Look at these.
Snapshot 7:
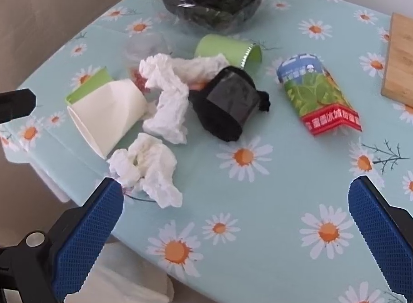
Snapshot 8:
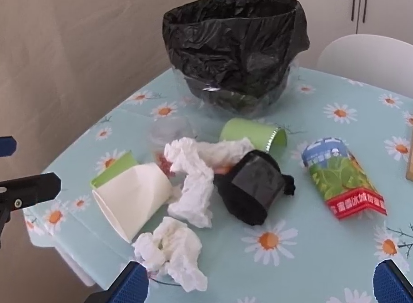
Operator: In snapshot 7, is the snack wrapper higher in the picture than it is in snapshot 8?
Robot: yes
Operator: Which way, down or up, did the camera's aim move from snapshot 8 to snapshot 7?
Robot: down
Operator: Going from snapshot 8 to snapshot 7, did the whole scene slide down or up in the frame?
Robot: up
